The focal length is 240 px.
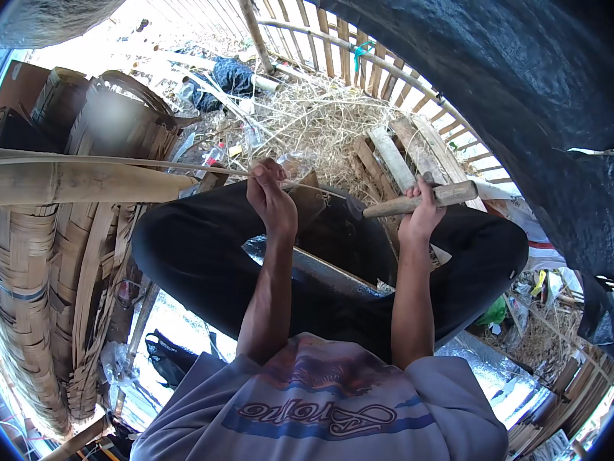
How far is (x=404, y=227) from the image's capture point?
1.300 feet

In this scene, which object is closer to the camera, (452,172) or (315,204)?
(315,204)

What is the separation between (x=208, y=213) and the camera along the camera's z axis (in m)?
0.376

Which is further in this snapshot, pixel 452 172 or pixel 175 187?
pixel 452 172

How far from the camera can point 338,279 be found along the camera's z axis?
57.8cm

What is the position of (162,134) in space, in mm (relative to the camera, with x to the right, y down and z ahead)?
(-370, -244, 486)

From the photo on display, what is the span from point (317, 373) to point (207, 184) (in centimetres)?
54.1

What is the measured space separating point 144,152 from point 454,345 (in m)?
1.000

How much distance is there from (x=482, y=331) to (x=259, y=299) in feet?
4.455

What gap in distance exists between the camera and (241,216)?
0.489 meters

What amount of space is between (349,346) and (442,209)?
28.1cm

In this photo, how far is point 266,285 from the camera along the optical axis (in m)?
0.343

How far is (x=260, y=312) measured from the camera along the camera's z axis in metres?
0.334

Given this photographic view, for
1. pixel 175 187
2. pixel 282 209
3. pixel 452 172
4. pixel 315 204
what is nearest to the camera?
pixel 282 209

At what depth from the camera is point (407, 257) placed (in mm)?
382

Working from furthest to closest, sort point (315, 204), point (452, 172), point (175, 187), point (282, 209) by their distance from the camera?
1. point (452, 172)
2. point (315, 204)
3. point (175, 187)
4. point (282, 209)

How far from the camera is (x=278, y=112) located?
3.725 ft

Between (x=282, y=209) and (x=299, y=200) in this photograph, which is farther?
(x=299, y=200)

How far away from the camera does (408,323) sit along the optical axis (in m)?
0.363

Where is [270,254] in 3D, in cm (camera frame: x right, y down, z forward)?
(-5.3, 3.5, 34.4)

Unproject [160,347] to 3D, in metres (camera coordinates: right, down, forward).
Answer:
(-0.512, 0.414, 0.634)

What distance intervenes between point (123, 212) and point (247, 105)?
0.956 metres

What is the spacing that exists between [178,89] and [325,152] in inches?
42.24
